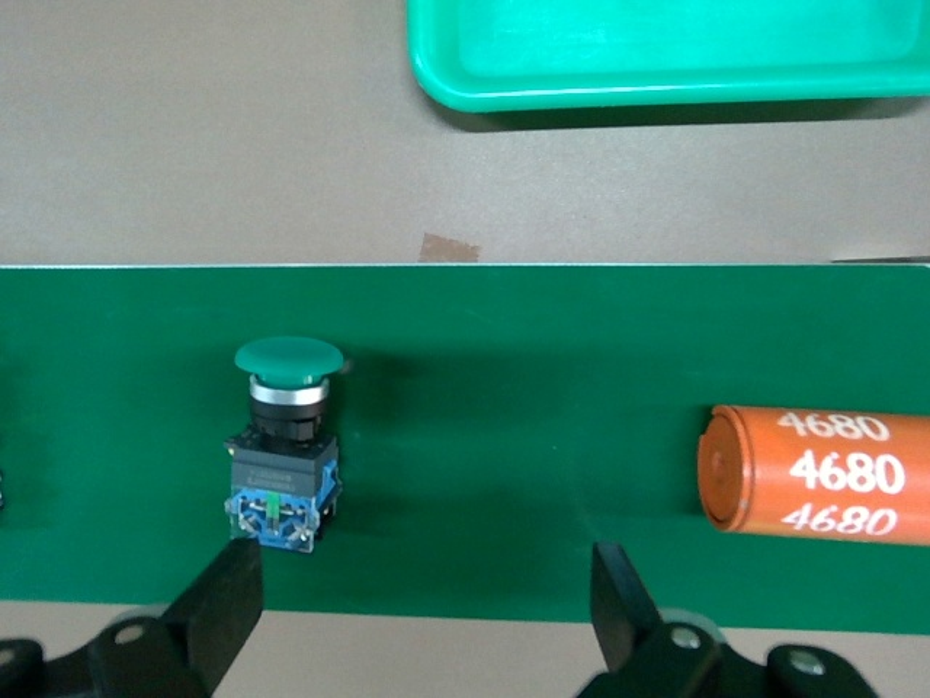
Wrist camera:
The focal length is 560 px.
**Question:** Would the orange cylinder near (811, 473) get closer to the centre if the camera's view shifted right?
a) yes b) no
**Answer:** a

**Question:** Which is horizontally closer to the left edge of the image, the green-capped button near (285, 362) or the orange cylinder near (811, 473)?
a) the orange cylinder b) the green-capped button
**Answer:** b

**Question:** If this image were a map with north pointing down, which of the green-capped button near (285, 362) or the orange cylinder near (811, 473) would lie further north?
a) the orange cylinder b) the green-capped button
**Answer:** a

